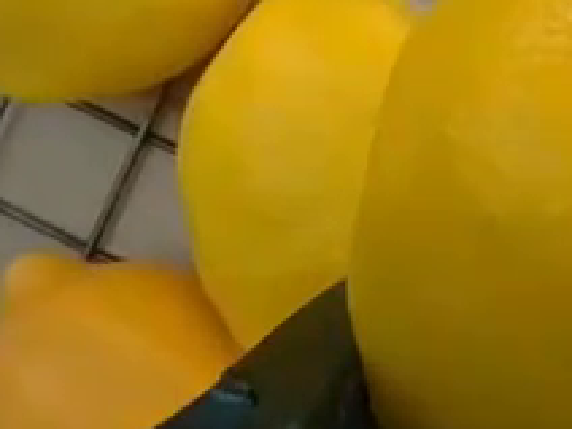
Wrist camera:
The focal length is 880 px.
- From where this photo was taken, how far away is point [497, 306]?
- About 0.07 metres.
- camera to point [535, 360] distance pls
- Roughly 0.07 metres.
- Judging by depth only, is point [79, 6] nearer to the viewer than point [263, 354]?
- No.
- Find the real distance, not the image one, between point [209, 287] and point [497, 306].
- Close to 0.08 metres.
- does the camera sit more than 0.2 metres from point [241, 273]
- No.
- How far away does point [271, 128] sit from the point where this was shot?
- I'd estimate 0.13 metres.
